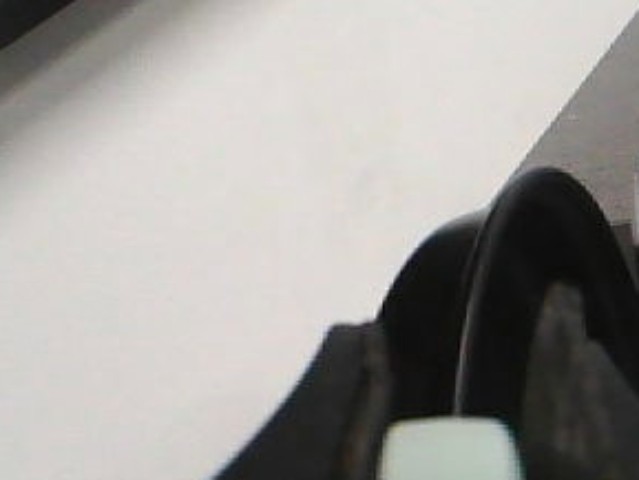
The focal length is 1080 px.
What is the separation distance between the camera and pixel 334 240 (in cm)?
74.9

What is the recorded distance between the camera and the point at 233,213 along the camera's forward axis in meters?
0.696

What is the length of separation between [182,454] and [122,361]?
68mm

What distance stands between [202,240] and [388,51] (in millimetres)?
215

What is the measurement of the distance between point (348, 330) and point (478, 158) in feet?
2.429

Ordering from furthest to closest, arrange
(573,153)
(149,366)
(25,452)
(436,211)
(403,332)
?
(573,153) → (436,211) → (149,366) → (25,452) → (403,332)

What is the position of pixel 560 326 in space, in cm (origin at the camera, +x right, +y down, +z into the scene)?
(2.7, 1.0, 12.0)

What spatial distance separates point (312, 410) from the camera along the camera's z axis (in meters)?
0.102

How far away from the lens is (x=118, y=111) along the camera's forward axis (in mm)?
650

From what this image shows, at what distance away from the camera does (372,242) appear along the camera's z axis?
771 mm

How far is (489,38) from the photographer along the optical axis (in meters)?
0.870

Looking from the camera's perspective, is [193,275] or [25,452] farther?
[193,275]

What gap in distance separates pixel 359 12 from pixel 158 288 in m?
0.255

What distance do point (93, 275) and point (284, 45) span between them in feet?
0.671

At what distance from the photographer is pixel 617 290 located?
0.258m

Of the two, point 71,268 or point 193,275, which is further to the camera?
point 193,275

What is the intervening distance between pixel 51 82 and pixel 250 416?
0.770ft

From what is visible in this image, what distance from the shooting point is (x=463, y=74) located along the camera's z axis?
2.774 feet

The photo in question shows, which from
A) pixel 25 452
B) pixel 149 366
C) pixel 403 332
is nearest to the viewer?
pixel 403 332

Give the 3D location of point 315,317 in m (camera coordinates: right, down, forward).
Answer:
(-0.002, 0.051, 0.734)

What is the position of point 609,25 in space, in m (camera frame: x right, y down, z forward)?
(0.270, -0.200, 0.981)

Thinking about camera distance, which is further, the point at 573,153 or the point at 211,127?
the point at 573,153

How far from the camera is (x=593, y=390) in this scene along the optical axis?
0.343 ft
